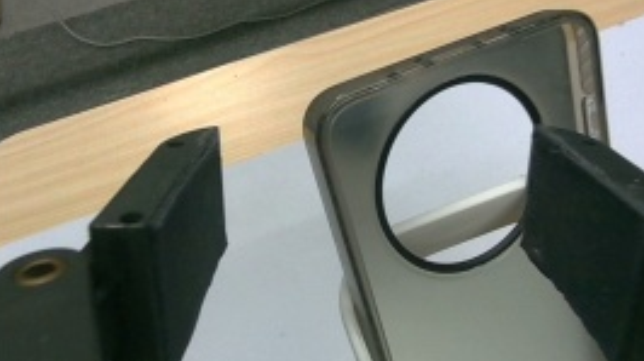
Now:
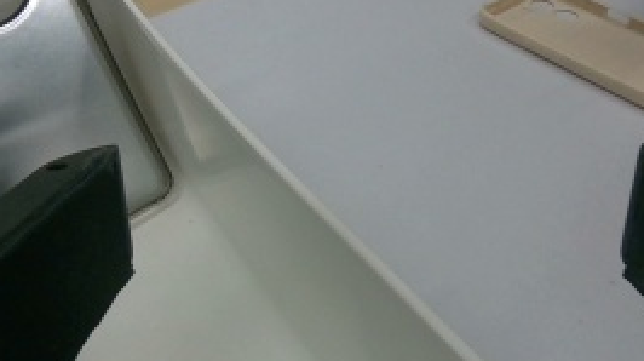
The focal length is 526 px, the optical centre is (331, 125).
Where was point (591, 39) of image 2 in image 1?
out of view
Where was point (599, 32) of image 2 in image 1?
out of view
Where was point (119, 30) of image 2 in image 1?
hidden
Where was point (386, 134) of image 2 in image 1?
out of view
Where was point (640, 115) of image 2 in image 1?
out of view
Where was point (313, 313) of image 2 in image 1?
out of view
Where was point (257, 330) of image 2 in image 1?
out of view
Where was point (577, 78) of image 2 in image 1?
out of view
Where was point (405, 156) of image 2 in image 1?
out of view
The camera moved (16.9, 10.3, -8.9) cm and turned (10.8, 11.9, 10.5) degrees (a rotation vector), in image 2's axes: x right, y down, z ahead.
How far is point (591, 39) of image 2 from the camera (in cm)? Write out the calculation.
Same point in image 1: out of view, so can't triangulate
Depth ≈ 36.9 cm
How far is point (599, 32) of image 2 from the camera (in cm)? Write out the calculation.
Same point in image 1: out of view, so can't triangulate
Depth ≈ 37.6 cm
